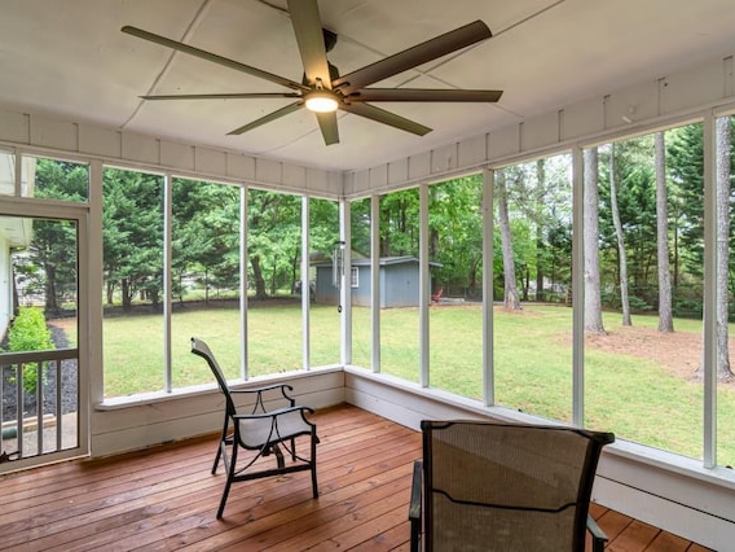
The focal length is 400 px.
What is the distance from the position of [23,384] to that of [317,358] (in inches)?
106

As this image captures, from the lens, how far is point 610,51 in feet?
7.07

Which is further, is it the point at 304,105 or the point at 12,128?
the point at 12,128

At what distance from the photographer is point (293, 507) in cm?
264

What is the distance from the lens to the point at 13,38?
205cm

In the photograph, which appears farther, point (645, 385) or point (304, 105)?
point (645, 385)

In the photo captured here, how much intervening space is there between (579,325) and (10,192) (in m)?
4.37

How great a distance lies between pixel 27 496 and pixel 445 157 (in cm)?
415

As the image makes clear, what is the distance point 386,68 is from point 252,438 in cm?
235

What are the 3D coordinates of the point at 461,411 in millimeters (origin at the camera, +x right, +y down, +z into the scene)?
(824, 1186, 3523)

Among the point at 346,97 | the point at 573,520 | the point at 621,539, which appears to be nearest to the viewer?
the point at 573,520

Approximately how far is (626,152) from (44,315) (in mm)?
4618

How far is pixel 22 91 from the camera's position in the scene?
2.66 metres

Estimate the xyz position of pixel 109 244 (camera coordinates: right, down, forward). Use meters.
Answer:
(-2.28, -0.28, 3.56)

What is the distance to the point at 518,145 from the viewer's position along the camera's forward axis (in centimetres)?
319

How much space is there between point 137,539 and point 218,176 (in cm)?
301

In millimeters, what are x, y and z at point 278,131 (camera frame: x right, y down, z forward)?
(-753, -1228, 3418)

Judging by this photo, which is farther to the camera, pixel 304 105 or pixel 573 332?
pixel 573 332

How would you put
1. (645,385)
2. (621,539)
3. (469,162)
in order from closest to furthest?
(621,539)
(645,385)
(469,162)

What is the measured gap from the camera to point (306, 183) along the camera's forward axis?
15.1 ft

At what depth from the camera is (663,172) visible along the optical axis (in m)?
2.66

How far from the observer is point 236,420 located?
2.61 m

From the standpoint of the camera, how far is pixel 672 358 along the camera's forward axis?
2655 millimetres
